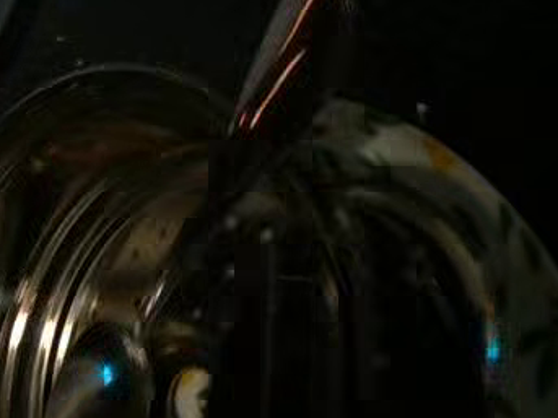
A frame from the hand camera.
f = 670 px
Compare the depth of pixel (57,155) and pixel (20,85). Which is farther? Return JSON. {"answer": "pixel (20,85)"}
Is pixel (85,52) nearer to the point the photo was taken from than pixel (59,334)? Return JSON. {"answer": false}
Judge whether pixel (87,96) lies more than 100 millimetres away from the camera. Return JSON. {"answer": true}
Pixel (392,7) to pixel (85,52), how far (millimetres)? A rough figure will do. Return JSON. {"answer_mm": 161}
I want to know how far pixel (392,7) is from the camera. Use millimetres. A rough figure will do. Return JSON. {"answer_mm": 192}
